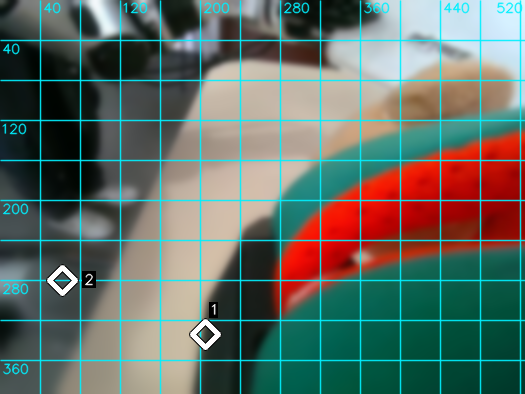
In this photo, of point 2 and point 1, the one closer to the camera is point 1.
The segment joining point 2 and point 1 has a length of 402 millimetres.
